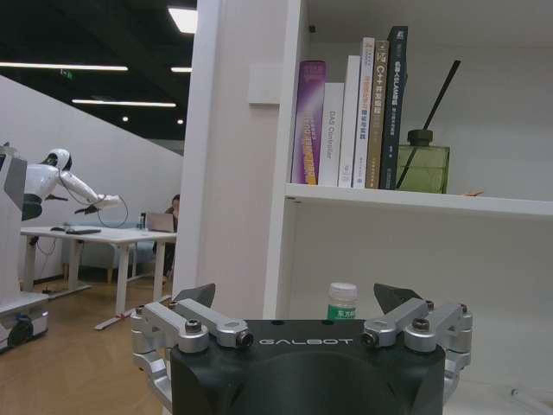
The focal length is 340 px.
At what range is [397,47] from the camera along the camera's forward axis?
0.514 meters

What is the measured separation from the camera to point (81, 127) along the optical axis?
13.474 feet

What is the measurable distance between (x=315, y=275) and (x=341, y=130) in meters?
0.318

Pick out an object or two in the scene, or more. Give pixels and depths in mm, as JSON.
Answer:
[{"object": "green-capped bottle", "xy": [341, 301], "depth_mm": 488}]

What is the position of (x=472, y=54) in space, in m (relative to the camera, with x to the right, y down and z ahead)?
(0.391, -0.318, 0.675)

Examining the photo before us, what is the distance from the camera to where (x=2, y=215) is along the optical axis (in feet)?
6.819

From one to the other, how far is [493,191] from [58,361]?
8.153 ft

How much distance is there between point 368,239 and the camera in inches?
27.44

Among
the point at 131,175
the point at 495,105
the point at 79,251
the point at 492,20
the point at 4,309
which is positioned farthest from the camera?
the point at 131,175

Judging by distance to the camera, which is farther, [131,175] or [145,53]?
[145,53]

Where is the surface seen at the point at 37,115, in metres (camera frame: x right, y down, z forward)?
(-2.523, -1.018, 3.542)

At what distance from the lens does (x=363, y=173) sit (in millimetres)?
519

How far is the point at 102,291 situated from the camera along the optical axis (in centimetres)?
364.2

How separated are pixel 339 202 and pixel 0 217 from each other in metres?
2.359

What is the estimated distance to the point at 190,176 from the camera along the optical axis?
0.747 meters

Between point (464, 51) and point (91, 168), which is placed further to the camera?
point (91, 168)

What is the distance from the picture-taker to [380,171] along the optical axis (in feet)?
1.695

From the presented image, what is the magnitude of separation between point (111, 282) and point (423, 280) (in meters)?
4.127
